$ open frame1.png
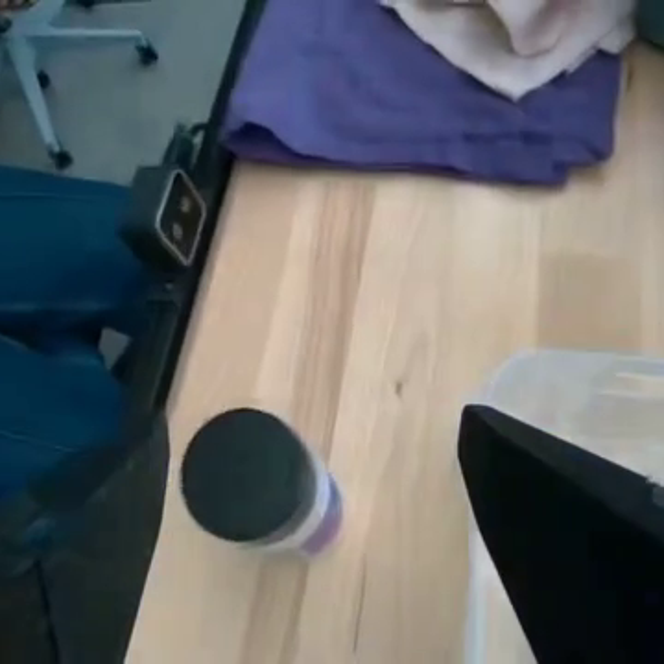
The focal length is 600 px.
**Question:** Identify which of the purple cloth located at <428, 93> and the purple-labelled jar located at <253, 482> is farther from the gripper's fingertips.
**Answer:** The purple cloth.

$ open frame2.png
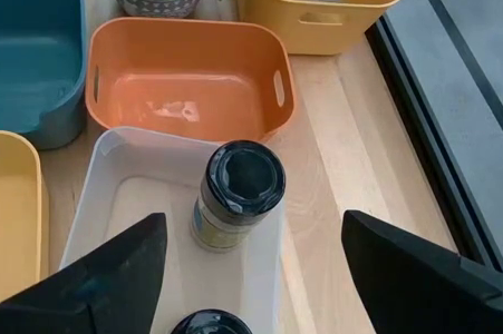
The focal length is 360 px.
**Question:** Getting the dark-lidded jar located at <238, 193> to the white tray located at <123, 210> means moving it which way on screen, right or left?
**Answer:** Left.

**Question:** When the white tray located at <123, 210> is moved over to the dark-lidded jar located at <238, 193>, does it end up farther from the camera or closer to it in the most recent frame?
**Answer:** Closer.

